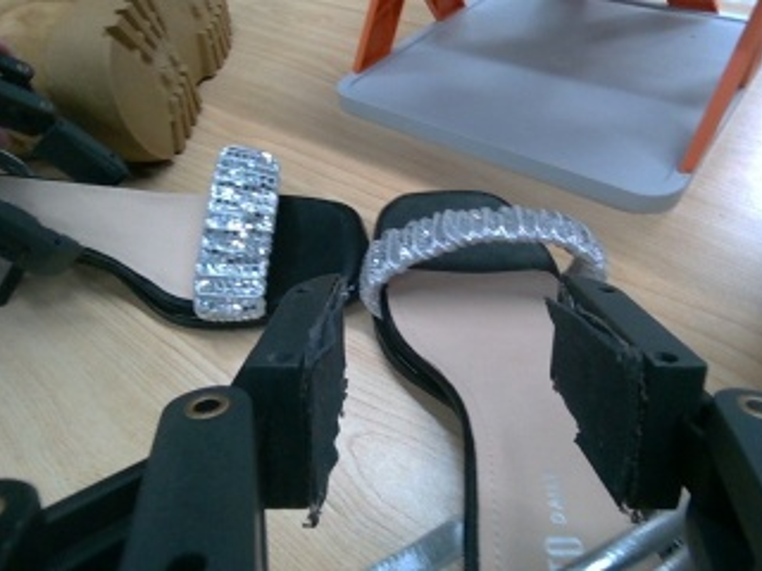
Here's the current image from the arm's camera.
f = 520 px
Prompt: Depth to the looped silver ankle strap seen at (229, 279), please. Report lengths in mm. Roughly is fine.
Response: Roughly 221 millimeters from the viewpoint.

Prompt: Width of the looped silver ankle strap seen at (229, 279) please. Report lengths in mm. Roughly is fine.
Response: roughly 29 millimeters

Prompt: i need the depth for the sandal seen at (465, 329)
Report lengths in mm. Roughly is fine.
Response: Maybe 211 millimeters.

